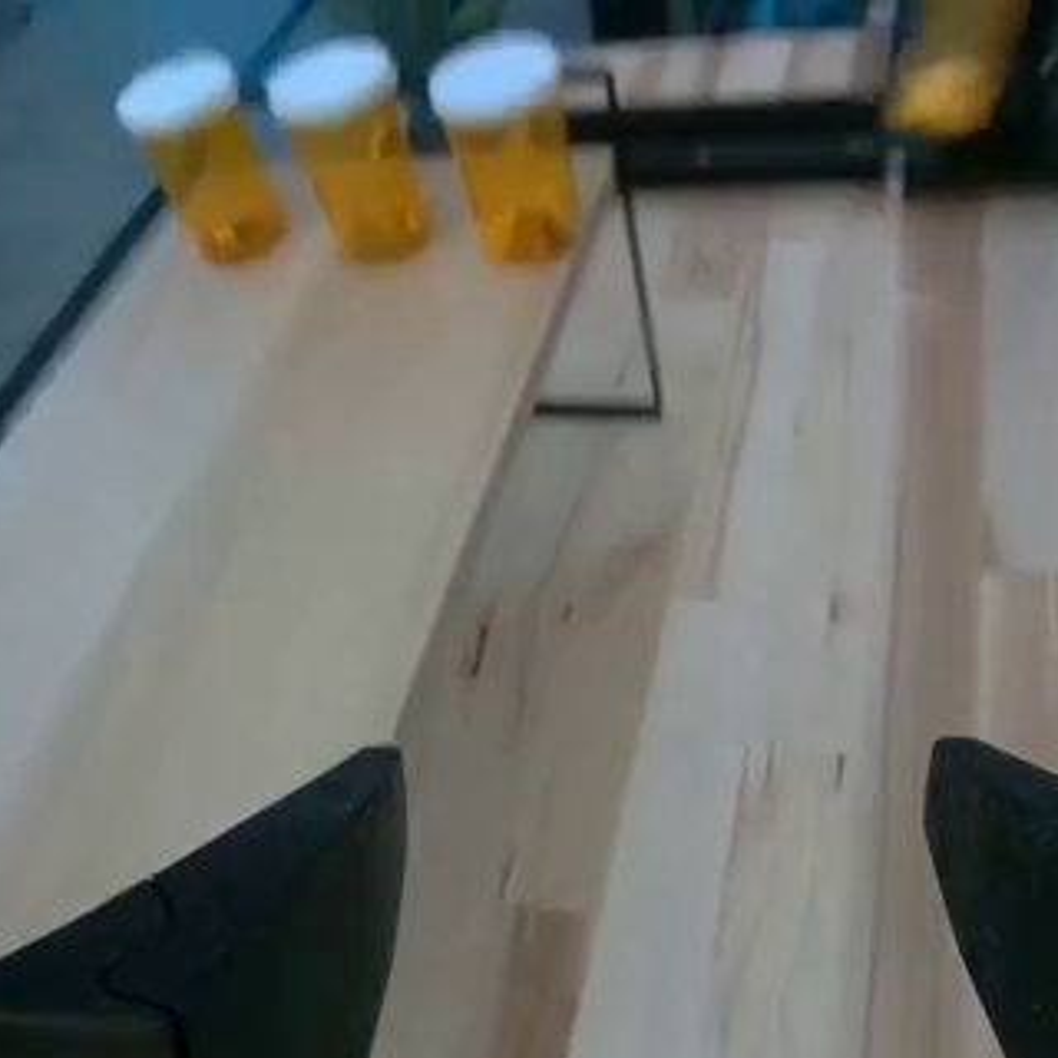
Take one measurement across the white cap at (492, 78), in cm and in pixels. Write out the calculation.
Actual span ≈ 4.6 cm
Edges: (430, 99), (559, 56)
Apparent span = √((559 - 430)² + (99 - 56)²) = 136 px
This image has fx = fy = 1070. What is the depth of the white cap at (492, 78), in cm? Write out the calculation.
Distance from the camera = focal length × actual span / apparent span = 1070 × 4.6 / 136 = 36.2 cm
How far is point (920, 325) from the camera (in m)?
0.561
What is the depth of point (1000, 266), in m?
0.578
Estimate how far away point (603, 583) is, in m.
0.493
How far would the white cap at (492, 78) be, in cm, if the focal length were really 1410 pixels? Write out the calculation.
Distance from the camera = focal length × actual span / apparent span = 1410 × 4.6 / 136 = 47.7 cm
